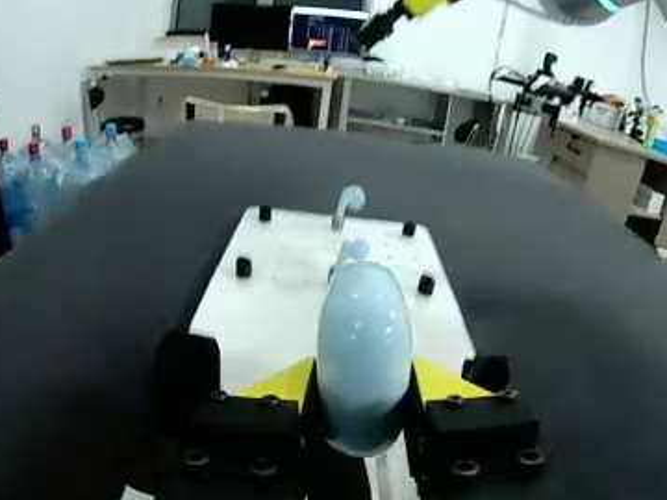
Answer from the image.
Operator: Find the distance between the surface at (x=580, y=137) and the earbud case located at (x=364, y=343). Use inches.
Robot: It comes to 78.1 inches.
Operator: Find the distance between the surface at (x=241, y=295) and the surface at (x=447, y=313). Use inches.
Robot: It comes to 5.1 inches.
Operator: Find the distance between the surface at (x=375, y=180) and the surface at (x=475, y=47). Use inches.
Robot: It comes to 105.7 inches.
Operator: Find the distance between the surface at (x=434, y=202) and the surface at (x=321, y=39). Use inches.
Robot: It comes to 95.0 inches.
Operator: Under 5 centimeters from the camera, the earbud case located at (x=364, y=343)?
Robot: no
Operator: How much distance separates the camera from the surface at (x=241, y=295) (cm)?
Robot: Roughly 23.4 centimeters.
